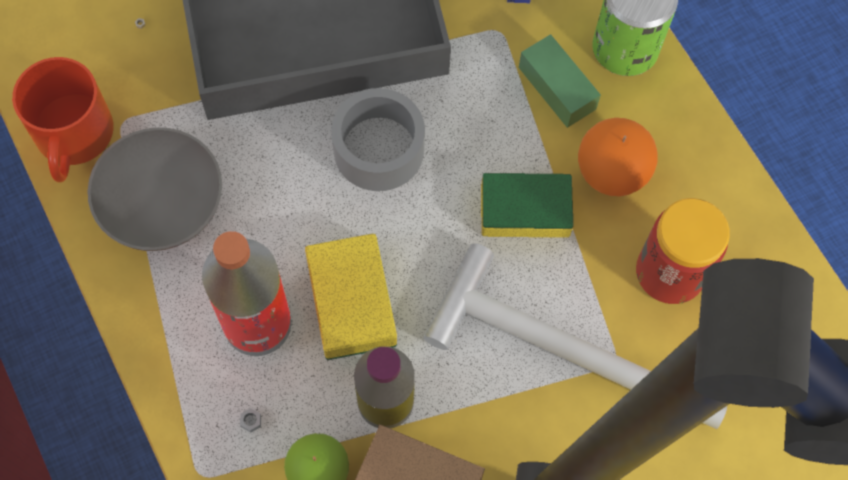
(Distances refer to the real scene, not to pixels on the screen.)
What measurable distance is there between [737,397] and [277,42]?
0.89 meters

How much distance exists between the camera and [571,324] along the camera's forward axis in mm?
1294

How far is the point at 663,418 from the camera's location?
0.72 m

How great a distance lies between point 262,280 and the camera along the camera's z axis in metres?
1.13

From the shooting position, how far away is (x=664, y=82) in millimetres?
1397

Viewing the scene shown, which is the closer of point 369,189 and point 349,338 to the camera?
point 349,338

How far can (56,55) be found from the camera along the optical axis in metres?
1.40

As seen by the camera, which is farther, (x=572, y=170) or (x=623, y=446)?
(x=572, y=170)

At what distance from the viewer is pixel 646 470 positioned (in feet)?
4.08

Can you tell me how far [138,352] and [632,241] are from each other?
516mm

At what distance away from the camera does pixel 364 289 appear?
1.27m

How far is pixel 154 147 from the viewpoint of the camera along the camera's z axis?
134.0 centimetres

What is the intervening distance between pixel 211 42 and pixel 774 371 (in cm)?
94.5

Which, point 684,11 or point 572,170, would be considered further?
point 684,11

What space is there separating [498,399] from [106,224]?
43.4 centimetres

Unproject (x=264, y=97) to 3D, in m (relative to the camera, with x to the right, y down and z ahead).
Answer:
(-0.168, -0.151, 1.352)

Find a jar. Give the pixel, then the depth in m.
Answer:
(682, 250), 1.197 m

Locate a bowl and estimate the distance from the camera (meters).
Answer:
(155, 189), 1.336 meters

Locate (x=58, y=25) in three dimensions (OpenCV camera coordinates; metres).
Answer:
(-0.403, -0.237, 1.411)
